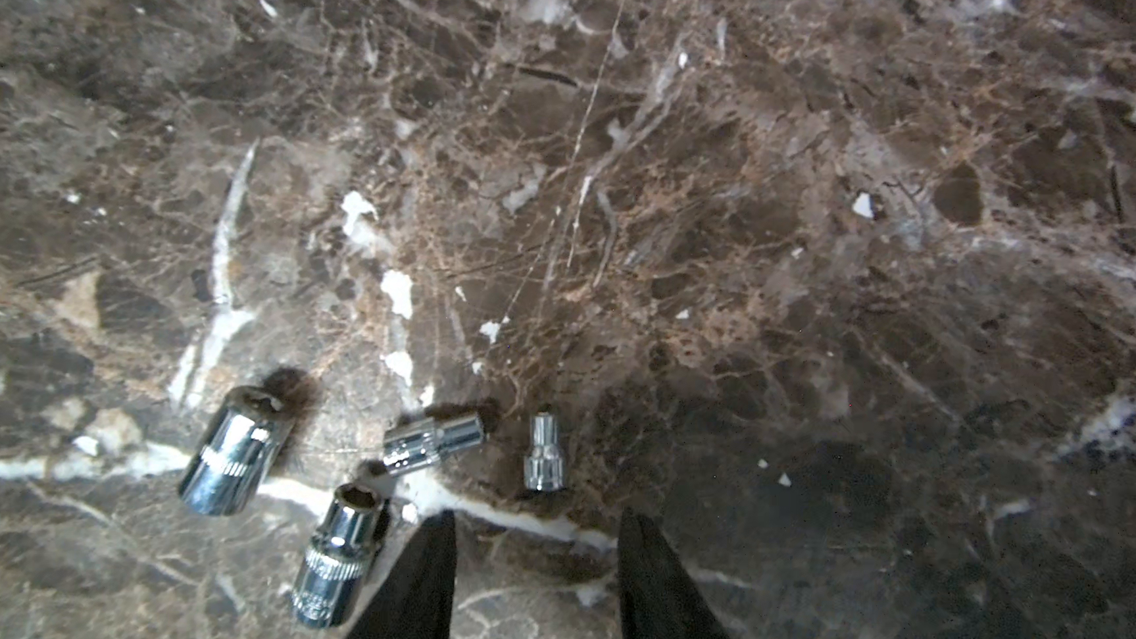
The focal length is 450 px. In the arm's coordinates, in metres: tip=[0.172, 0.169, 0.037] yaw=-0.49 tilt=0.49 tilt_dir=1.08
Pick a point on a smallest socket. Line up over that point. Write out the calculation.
Smallest socket: pixel (542, 453)
Where the gripper would land: (534, 476)
Offset right in the image ≈ 0.003 m
Offset up in the image ≈ 0.006 m
Image right, in the arm's axes = (cos(yaw), sin(yaw)) = (cos(-0.49), sin(-0.49)) = (0.882, -0.471)
Image up, in the arm's axes = (-sin(yaw), cos(yaw)) = (0.471, 0.882)
Move = offset right * image right + offset up * image up = 0.003 * (0.882, -0.471) + 0.006 * (0.471, 0.882) = (0.005, 0.004) m
Goal = tip + move = (0.172, 0.169) + (0.005, 0.004) = (0.177, 0.173) m
Length of the move = sqrt(0.005^2 + 0.004^2) = 0.006 m
Lined up before the move (within 0.02 m)? 0.006 < 0.02, so yes
